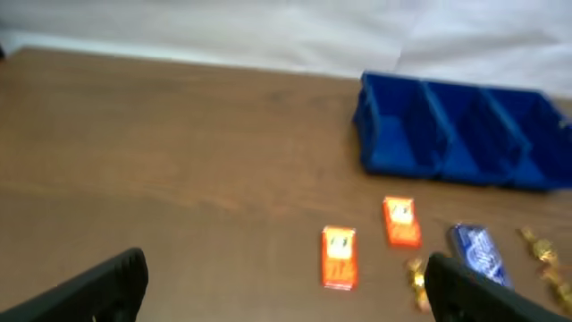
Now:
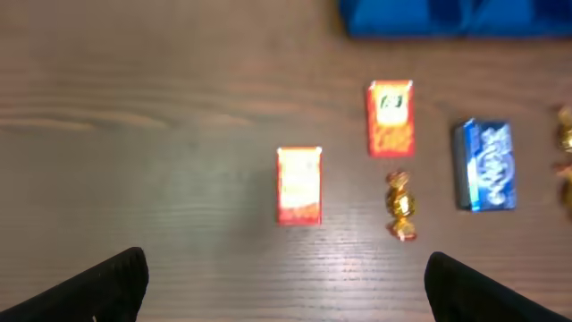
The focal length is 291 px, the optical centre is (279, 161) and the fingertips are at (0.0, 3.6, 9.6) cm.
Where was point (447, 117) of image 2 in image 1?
[443, 228]
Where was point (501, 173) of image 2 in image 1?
[491, 261]
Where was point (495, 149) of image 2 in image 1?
[480, 244]
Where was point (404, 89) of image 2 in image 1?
[408, 203]
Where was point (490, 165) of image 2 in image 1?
[480, 255]
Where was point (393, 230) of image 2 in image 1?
[415, 302]
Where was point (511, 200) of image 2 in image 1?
[507, 283]
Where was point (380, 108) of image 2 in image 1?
[392, 213]
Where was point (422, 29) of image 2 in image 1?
[412, 169]
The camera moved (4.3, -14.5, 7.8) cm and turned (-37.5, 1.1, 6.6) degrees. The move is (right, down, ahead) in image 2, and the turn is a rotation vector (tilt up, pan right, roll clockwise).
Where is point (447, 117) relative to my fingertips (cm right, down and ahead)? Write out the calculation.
In image 1: (443, 228)
Lens distortion: small
With the camera's turn undone = (443, 228) rotated by (37.5, -1.1, -6.6) degrees = (446, 7)
Disparity in y = 7 − 117 = -110 px
Pixels from centre = 7 − 161 = -154 px
Depth = (focal length × move down − pixels from centre × move ahead) / disparity = (291 × (-14.5) − (-154) × 7.8) / (-110) = (-4219.5 − (-1201.2)) / (-110) = -3018.3 / (-110) = 27.4 cm
Right of the camera = (x − centre x) × depth / focal length = (447 − 279) × 27.4 / 291 = 15.8 cm
Down from the camera = (y − centre y) × depth / focal length = (117 − 161) × 27.4 / 291 = -4.1 cm
Offset = (right, down, depth) − fingertips = (15.8, -4.1, 27.4) − (0.0, 3.6, 9.6) = (15.8, -7.7, 17.8) cm
Between the fingers? no
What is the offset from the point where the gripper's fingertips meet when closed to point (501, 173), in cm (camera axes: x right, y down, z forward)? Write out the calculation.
In image 1: (491, 261)
Lens distortion: small
With the camera's turn undone = (491, 261) rotated by (37.5, -1.1, -6.6) degrees = (486, 38)
Disparity in y = 38 − 173 = -135 px
Pixels from centre = 38 − 161 = -123 px
Depth = (focal length × move down − pixels from centre × move ahead) / disparity = (291 × (-14.5) − (-123) × 7.8) / (-135) = (-4219.5 − (-959.4)) / (-135) = -3260.1 / (-135) = 24.1 cm
Right of the camera ≈ 18.6 cm
Down from the camera ≈ 0.9 cm
Offset = (right, down, depth) − fingertips = (18.6, 0.9, 24.1) − (0.0, 3.6, 9.6) = (18.6, -2.7, 14.5) cm
Between the fingers? no
